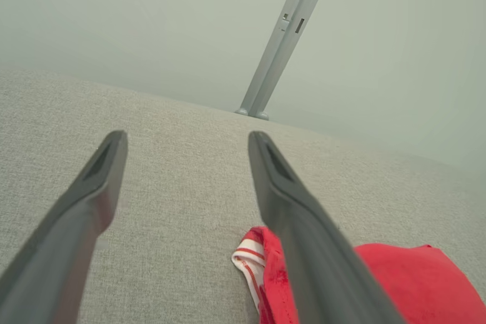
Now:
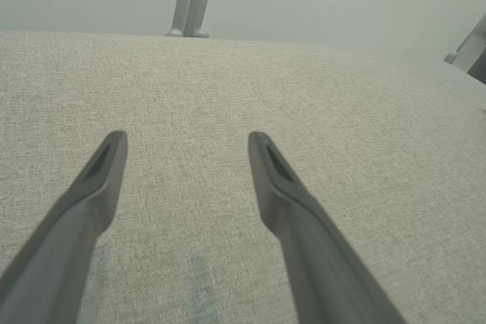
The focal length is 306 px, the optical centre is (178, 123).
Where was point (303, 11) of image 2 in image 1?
[354, 114]
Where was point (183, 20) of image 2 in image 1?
[250, 103]
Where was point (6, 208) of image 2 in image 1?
[156, 186]
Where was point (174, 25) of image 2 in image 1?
[242, 106]
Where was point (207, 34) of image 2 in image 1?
[267, 117]
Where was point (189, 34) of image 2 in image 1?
[253, 114]
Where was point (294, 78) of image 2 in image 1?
[329, 161]
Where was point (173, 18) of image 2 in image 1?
[243, 100]
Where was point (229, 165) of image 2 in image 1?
hidden
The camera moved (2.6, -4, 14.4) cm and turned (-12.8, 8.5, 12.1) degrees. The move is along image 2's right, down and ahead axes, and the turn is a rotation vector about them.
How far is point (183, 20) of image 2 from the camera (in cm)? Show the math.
Match in image 1: (250, 103)
Lens distortion: small
Corrected for the turn = (250, 103) rotated by (12.8, -8.5, -12.1) degrees = (192, 23)
Shift in x = 192 - 183 = 9 px, too small to triangulate
Depth: about 66.8 cm
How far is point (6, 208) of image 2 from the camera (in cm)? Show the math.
Match in image 1: (156, 186)
Lens distortion: small
Corrected for the turn = (156, 186) rotated by (12.8, -8.5, -12.1) degrees = (117, 126)
Shift in x = 117 - 6 = 111 px
Pixels from centre = 117 - 178 = -61 px
Depth = (focal length * move right - pixels from centre * move ahead) / shift = (306 * 2.6 - (-61) * 14.4) / 111 = (795.6 - (-878.4)) / 111 = 1674 / 111 = 15.1 cm
